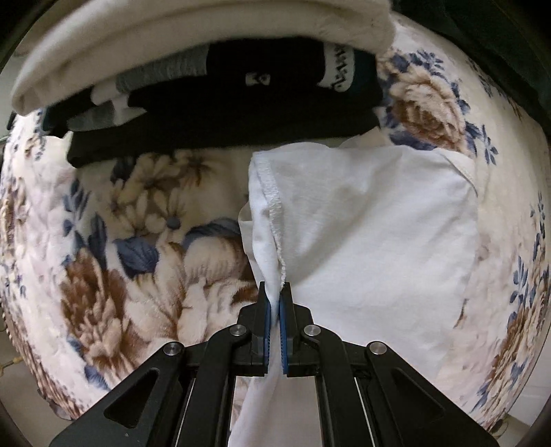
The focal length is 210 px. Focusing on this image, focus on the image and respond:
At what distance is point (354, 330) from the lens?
0.442 feet

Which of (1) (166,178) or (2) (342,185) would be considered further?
(1) (166,178)

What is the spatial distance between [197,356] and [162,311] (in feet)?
0.455

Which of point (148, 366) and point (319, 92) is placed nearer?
point (148, 366)

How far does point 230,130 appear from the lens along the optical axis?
0.172 metres

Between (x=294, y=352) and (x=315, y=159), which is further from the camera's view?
(x=315, y=159)

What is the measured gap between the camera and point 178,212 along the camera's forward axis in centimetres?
19.0

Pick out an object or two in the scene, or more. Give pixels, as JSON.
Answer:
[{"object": "plush floral bed", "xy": [103, 241]}]

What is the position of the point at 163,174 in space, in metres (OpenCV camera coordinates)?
(-0.113, -0.059, 0.189)

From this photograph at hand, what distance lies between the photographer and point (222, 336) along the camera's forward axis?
2.75 inches

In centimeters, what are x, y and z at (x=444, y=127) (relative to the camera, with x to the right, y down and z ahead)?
(20.1, -12.6, 17.3)

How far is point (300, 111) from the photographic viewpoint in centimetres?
16.2

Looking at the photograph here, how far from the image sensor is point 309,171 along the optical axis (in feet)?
0.430

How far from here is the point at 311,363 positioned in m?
0.062

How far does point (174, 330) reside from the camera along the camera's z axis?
0.560 ft

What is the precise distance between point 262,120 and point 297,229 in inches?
4.13

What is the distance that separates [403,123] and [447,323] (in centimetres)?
20.4

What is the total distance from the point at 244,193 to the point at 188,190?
2.20 inches
